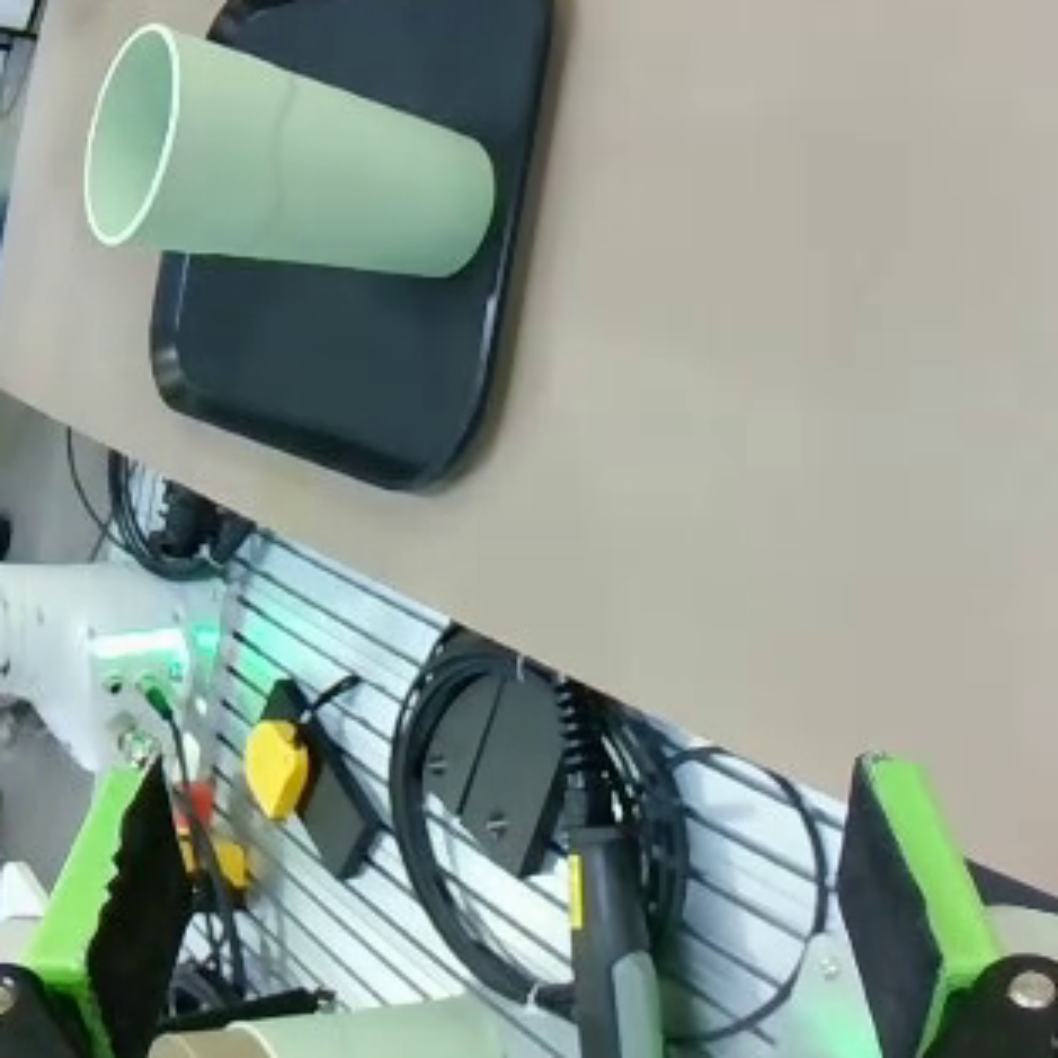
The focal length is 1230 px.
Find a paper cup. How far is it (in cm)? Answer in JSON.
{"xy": [218, 150], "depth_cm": 43.0}
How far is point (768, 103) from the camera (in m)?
0.42
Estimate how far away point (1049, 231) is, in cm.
33.2
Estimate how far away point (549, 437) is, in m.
0.49
